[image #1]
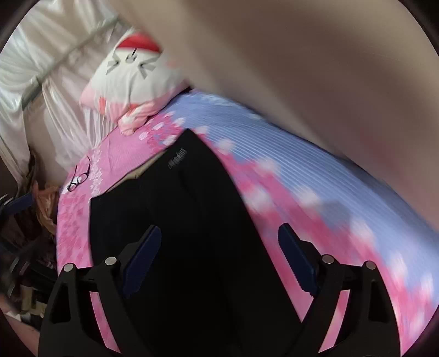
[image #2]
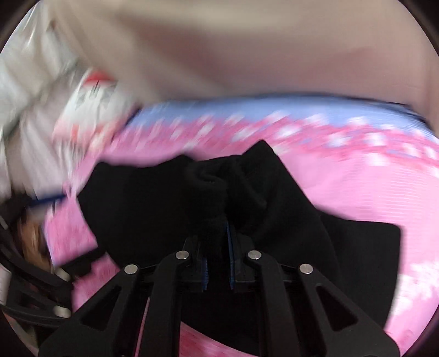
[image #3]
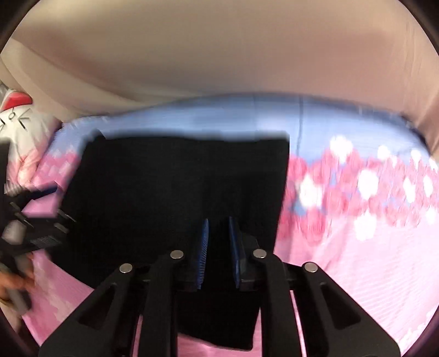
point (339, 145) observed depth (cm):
16.9
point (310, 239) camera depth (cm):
12.9
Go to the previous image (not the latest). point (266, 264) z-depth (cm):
6.9
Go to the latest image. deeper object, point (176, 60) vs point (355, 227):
point (176, 60)
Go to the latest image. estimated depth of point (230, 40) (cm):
11.6
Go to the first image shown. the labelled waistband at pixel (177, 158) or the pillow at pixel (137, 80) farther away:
pillow
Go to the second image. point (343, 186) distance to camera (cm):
19.5
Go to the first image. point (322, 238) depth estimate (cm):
16.1
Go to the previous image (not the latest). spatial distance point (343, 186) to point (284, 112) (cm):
22.0
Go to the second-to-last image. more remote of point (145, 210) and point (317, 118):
point (317, 118)
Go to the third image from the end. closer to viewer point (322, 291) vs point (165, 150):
point (322, 291)
